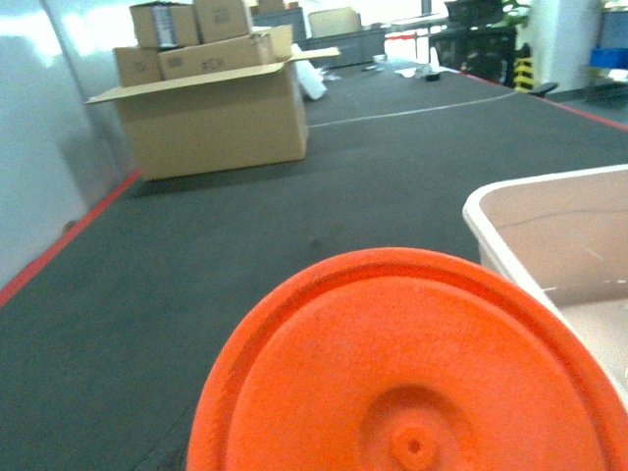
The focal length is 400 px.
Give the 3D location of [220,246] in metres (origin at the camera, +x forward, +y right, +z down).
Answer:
(0.710, -0.181, 0.005)

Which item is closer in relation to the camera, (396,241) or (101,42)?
(396,241)

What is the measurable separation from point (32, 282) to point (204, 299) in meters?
0.36

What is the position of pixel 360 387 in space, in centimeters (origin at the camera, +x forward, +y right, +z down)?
(10.2, 1.0, 3.7)

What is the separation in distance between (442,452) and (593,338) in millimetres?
393

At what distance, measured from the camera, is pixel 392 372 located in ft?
0.33

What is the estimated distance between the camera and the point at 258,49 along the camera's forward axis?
0.95 meters

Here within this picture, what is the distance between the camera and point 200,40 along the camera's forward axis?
38.92 inches

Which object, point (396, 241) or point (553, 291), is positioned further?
point (396, 241)

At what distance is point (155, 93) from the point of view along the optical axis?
963 mm

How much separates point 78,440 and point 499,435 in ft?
1.45

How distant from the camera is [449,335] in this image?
0.325 feet

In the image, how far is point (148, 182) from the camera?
3.608 ft

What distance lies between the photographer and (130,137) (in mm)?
1019

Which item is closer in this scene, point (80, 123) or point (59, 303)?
point (59, 303)

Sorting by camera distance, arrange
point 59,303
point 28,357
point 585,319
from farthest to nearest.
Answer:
point 59,303 > point 28,357 > point 585,319

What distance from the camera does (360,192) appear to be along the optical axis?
826 mm

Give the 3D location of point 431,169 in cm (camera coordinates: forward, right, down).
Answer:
(88.5, 24.7, -16.8)

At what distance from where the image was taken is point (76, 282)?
678 mm

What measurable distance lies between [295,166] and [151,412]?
73.1 cm

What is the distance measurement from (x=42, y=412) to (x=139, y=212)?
0.56 metres

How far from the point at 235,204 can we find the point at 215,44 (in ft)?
1.34

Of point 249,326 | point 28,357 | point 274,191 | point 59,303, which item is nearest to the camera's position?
point 249,326
